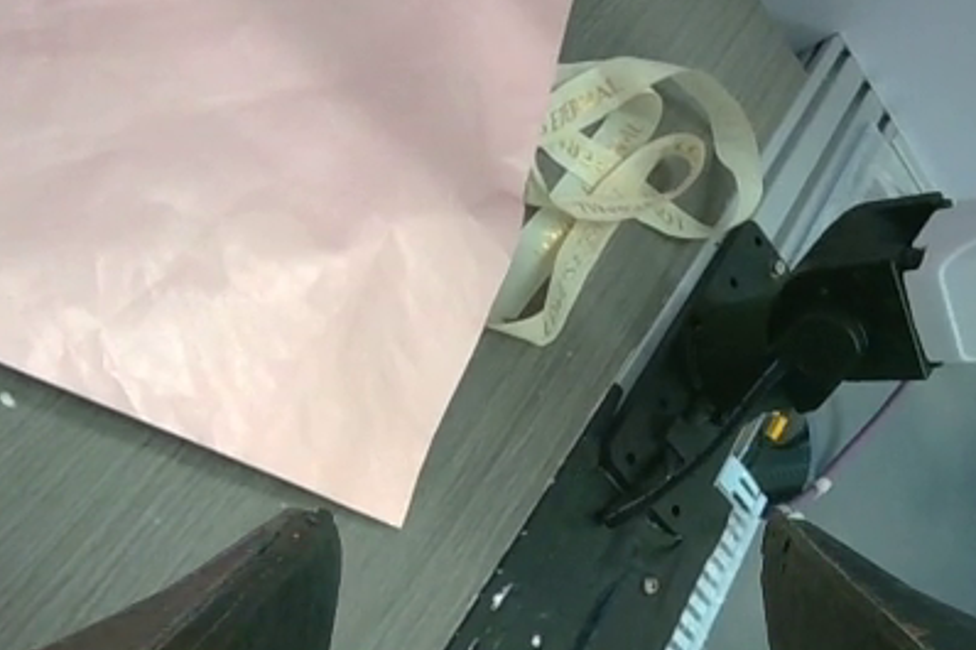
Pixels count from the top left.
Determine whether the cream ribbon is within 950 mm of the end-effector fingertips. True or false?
True.
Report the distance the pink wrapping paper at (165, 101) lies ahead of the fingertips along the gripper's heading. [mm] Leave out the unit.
244
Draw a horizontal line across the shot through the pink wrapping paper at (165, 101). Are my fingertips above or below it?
Below.
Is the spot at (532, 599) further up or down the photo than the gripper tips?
Down.
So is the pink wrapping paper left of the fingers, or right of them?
left
